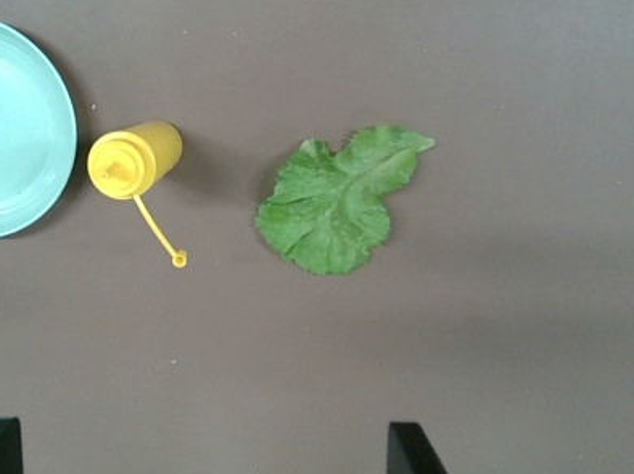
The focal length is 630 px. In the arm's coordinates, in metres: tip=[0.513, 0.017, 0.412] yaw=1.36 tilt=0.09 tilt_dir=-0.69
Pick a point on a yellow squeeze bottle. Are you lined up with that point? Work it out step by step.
Yellow squeeze bottle: at (127, 159)
Where the gripper would land: (253, 187)
Gap right in the picture ≈ -0.079 m
Gap up in the picture ≈ 0.043 m
Picture right, in the arm's axes = (cos(yaw), sin(yaw)) = (cos(1.36), sin(1.36)) = (0.209, 0.978)
Picture up, in the arm's axes = (-sin(yaw), cos(yaw)) = (-0.978, 0.209)
Move = gap right · picture right + gap up · picture up = -0.079 · (0.209, 0.978) + 0.043 · (-0.978, 0.209) = (-0.059, -0.068) m
Target = tip + move = (0.513, 0.017) + (-0.059, -0.068) = (0.454, -0.051) m
Distance to move = √((-0.059)² + (-0.068)²) = 0.090 m
Lined up (within 0.02 m)? 0.090 ≥ 0.02, so no
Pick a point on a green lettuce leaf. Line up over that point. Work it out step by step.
Green lettuce leaf: at (324, 216)
Where the gripper would land: (253, 187)
Gap right in the picture ≈ 0.064 m
Gap up in the picture ≈ -0.025 m
Picture right, in the arm's axes = (cos(yaw), sin(yaw)) = (cos(1.36), sin(1.36)) = (0.209, 0.978)
Picture up, in the arm's axes = (-sin(yaw), cos(yaw)) = (-0.978, 0.209)
Move = gap right · picture right + gap up · picture up = 0.064 · (0.209, 0.978) + (-0.025) · (-0.978, 0.209) = (0.038, 0.057) m
Target = tip + move = (0.513, 0.017) + (0.038, 0.057) = (0.551, 0.074) m
Distance to move = √(0.038² + 0.057²) = 0.069 m
Lined up before moving (within 0.02 m)? 0.069 ≥ 0.02, so no
